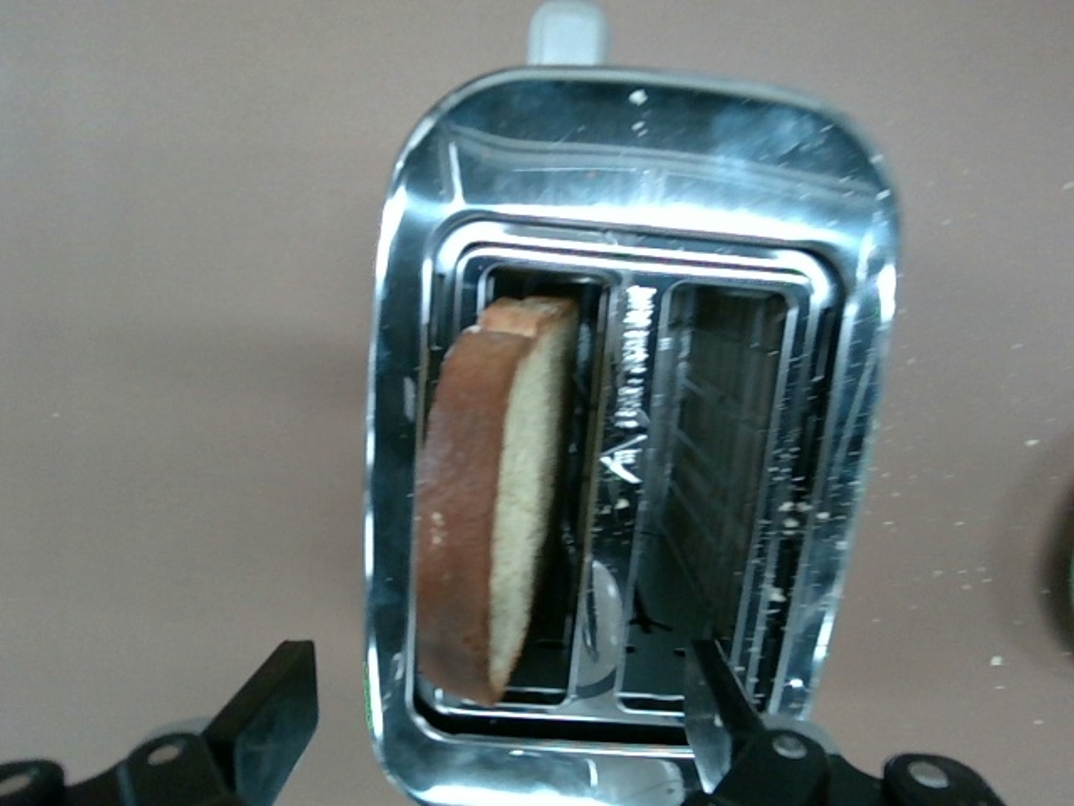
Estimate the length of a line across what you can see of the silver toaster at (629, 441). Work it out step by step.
Real size: about 14.8 cm
Edge pixels: (368, 426), (866, 456)
Size in pixels = sqrt((866 - 368)^2 + (456 - 426)^2) = 499 px
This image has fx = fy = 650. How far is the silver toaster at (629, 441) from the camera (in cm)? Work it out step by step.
Distance = focal length * real size / size in pixels = 650 * 14.8 / 499 = 19.3 cm
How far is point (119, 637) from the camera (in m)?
0.399
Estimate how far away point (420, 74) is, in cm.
33.5
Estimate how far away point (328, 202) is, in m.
0.347
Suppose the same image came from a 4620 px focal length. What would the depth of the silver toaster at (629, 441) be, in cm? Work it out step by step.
Distance = focal length * real size / size in pixels = 4620 * 14.8 / 499 = 137.0 cm
